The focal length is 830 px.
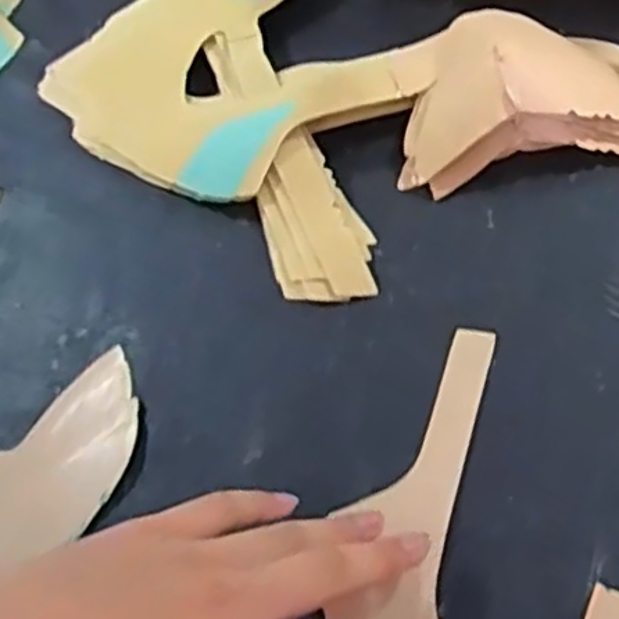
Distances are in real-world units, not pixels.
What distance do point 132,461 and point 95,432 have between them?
2.3 centimetres

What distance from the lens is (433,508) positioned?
365 millimetres

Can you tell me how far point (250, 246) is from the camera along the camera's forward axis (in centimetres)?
43.5

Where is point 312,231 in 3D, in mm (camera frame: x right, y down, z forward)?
(3, -40, 419)

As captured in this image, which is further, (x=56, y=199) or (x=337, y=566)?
(x=56, y=199)

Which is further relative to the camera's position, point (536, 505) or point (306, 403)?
point (306, 403)

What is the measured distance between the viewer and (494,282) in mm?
396

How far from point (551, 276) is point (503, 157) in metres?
0.071

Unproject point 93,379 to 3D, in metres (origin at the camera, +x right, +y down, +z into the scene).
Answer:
(-0.096, 0.029, 0.421)

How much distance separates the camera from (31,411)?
428 millimetres

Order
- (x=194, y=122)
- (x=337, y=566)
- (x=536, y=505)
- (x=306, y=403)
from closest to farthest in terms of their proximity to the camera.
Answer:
(x=337, y=566) → (x=536, y=505) → (x=306, y=403) → (x=194, y=122)

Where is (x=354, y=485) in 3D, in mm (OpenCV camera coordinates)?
(22, 73, 379)

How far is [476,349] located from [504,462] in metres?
0.051

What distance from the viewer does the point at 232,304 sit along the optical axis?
1.400 feet

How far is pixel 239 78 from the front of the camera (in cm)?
46.1

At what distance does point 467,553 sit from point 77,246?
0.248m

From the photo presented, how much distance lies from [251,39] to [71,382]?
0.201 meters

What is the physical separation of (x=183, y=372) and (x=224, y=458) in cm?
4.8

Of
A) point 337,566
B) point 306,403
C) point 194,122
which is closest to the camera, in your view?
point 337,566

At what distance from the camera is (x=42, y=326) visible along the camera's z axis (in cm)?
44.4

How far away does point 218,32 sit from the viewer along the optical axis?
0.471m

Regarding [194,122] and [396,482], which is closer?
[396,482]

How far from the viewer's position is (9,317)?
45.1 cm
